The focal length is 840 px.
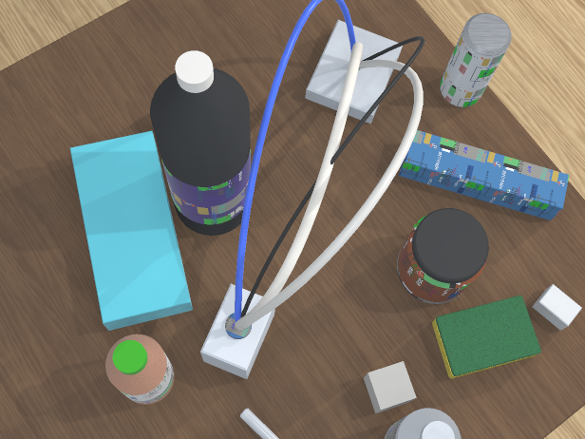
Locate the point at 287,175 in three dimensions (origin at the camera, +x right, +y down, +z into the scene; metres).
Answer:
(-0.006, -0.052, 0.983)

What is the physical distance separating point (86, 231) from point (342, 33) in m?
0.383

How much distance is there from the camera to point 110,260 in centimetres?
90.1

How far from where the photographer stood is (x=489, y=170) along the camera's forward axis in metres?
0.947

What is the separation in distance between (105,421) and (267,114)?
363 mm

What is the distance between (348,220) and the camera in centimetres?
96.8

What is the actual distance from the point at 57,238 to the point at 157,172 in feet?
0.441

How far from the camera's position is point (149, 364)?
79.2cm

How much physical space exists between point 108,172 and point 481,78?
431 millimetres

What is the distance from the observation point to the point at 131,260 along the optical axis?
2.958 feet

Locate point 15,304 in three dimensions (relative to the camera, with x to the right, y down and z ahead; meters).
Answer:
(-0.299, 0.092, 0.922)

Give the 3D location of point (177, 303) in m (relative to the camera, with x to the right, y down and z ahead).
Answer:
(-0.121, 0.088, 0.889)

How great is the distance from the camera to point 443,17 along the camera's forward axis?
1875 mm

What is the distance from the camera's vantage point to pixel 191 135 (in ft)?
2.363

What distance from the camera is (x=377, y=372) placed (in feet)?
2.870

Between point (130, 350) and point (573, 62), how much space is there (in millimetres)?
1408

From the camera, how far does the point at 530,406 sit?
909mm

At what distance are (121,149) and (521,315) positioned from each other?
479 millimetres
